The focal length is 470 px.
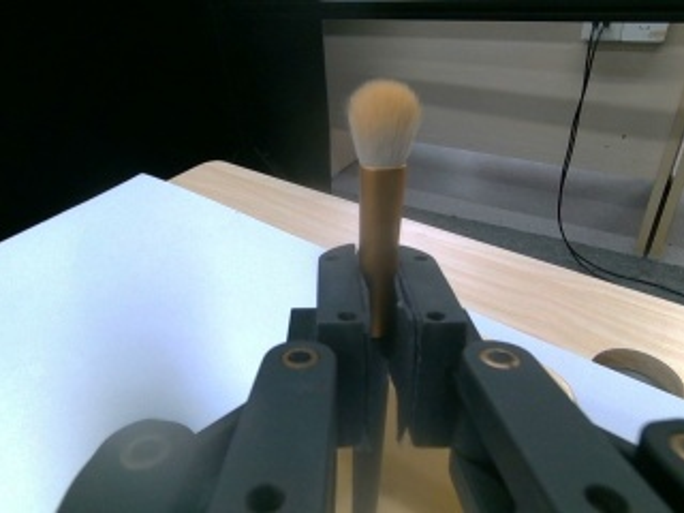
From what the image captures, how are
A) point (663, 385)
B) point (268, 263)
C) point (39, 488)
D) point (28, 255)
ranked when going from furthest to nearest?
1. point (28, 255)
2. point (268, 263)
3. point (663, 385)
4. point (39, 488)

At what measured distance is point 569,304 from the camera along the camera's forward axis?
0.338 metres

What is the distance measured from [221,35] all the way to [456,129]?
757mm

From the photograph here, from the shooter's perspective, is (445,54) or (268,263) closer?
(268,263)

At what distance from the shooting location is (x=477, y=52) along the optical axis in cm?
128.1

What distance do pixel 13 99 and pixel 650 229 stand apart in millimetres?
1650

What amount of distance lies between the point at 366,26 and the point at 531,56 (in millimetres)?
515

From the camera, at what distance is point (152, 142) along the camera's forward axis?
1329mm

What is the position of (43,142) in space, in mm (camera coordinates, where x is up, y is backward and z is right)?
(280, -1109, -730)

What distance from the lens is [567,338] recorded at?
313 mm

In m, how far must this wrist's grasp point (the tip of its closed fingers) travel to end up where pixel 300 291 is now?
0.244

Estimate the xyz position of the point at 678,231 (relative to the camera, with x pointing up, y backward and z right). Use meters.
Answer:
(0.067, -1.271, 0.915)

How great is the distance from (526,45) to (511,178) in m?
0.492

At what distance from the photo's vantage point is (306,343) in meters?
0.072

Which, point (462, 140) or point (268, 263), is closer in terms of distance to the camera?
point (268, 263)

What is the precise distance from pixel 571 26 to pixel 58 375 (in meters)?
1.268

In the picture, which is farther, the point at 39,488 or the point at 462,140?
the point at 462,140

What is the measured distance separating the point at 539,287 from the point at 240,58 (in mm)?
1237

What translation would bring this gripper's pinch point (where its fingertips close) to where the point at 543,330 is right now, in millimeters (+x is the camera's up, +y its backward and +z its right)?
(-42, -207, 132)

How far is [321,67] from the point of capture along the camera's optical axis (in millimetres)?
1220

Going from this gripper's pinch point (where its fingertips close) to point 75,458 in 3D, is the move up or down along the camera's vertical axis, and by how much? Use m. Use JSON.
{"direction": "down", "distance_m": 0.106}

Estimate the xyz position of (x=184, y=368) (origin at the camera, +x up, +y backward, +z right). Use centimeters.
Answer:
(-7.4, -30.2, -10.4)

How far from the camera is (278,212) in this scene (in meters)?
0.493

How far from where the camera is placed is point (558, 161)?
4.284ft

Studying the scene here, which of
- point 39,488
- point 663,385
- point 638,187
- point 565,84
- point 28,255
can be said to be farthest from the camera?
point 638,187

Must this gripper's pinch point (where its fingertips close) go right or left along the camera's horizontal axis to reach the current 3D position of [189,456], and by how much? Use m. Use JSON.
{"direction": "left", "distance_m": 0.024}

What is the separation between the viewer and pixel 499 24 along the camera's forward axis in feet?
3.971
